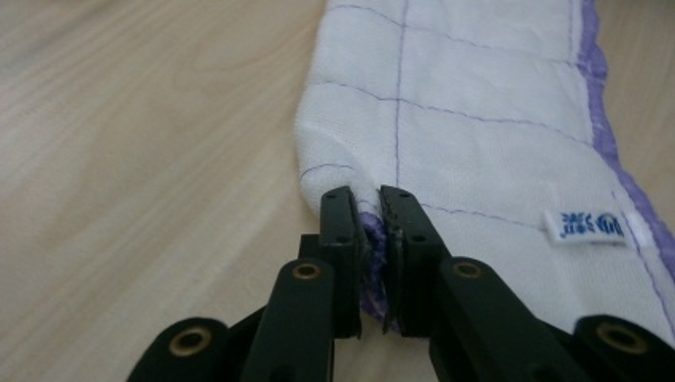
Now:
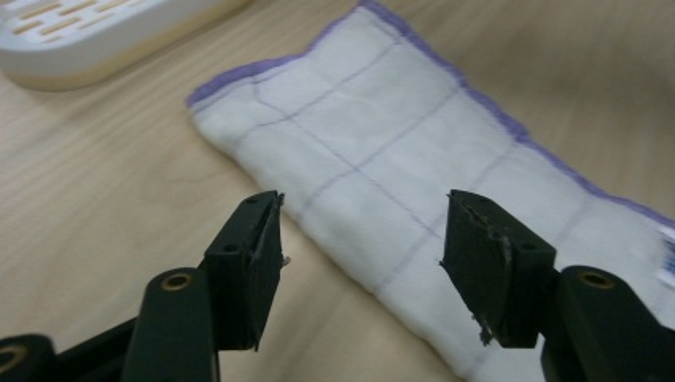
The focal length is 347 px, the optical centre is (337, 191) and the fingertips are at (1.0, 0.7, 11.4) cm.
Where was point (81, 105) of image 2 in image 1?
[96, 3]
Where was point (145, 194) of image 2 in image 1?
[178, 83]
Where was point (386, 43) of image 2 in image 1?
out of view
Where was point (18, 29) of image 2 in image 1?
out of view
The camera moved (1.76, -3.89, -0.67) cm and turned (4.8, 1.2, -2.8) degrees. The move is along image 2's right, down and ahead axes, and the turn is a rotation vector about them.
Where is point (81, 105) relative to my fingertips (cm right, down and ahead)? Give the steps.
In image 1: (96, 3)
Lens distortion: small
Without the rotation = (96, 3) rotated by (-4.8, -1.2, 2.8) degrees = (104, 26)
Parallax in y = 26 − 105 = -79 px
Pixels from centre = 26 − 191 = -165 px
Depth = (focal length × move down − pixels from centre × move ahead) ÷ parallax = (347 × (-3.89) − (-165) × (-0.67)) ÷ (-79) = (-1349.83 − 110.55) ÷ (-79) = -1460.38 ÷ (-79) = 18.5 cm
Right of the camera ≈ -13.8 cm
Down from the camera ≈ -4.6 cm
From the fingertips = (right, down, depth) − fingertips = (-13.8, -4.6, 18.5) − (1.0, 0.7, 11.4) = (-14.8, -5.3, 7.1) cm
Between the fingers? no
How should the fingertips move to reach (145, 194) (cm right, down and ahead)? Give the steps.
In image 1: (178, 83)
Lens distortion: small
Without the rotation = (178, 83) rotated by (-4.8, -1.2, 2.8) degrees = (178, 106)
Parallax in y = 106 − 194 = -88 px
Pixels from centre = 106 − 191 = -85 px
Depth = (focal length × move down − pixels from centre × move ahead) ÷ parallax = (347 × (-3.89) − (-85) × (-0.67)) ÷ (-88) = (-1349.83 − 56.95) ÷ (-88) = -1406.78 ÷ (-88) = 16.0 cm
Right of the camera = (x − centre x) × depth ÷ focal length = (145 − 337) × 16.0 ÷ 347 = -8.9 cm
Down from the camera = (y − centre y) × depth ÷ focal length = (194 − 191) × 16.0 ÷ 347 = 0.1 cm
From the fingertips = (right, down, depth) − fingertips = (-8.9, 0.1, 16.0) − (1.0, 0.7, 11.4) = (-9.9, -0.6, 4.6) cm
Between the fingers? no
